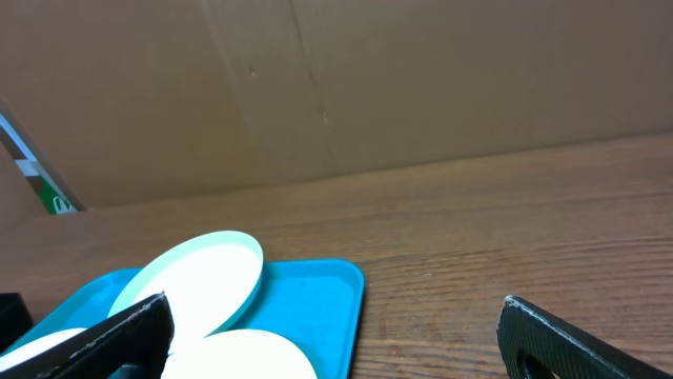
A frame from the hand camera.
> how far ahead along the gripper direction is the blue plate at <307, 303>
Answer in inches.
8.2
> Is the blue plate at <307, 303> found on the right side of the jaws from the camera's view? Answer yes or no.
no
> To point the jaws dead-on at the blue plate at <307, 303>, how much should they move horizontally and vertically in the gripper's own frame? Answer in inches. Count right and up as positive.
-1.1, -7.6
